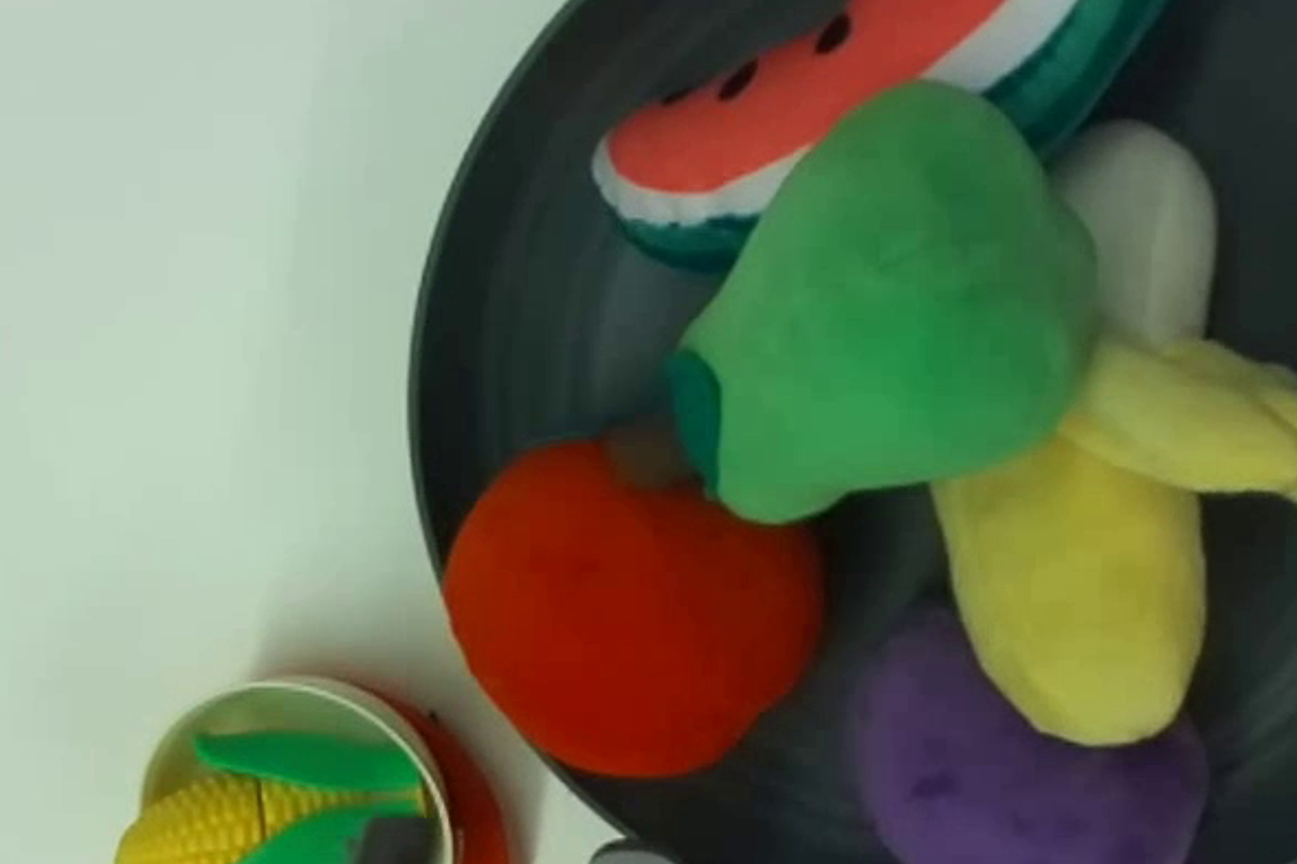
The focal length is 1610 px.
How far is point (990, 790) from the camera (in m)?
0.341
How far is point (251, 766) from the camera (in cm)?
39.4
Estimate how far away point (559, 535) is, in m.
0.336
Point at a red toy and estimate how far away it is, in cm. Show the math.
Position in the image: (636, 614)
Opposite edges: (452, 547), (787, 692)
Apparent size = √((787 − 452)² + (692 − 547)²) = 365 px
True size ≈ 7.9 cm
Depth = focal length × true size ÷ apparent size = 1610 × 7.9 ÷ 365 = 34.8 cm
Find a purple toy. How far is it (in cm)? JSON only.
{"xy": [1032, 790], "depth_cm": 33.8}
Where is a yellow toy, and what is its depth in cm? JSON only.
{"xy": [1087, 594], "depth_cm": 30.2}
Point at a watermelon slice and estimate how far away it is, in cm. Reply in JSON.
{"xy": [876, 36], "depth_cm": 29.7}
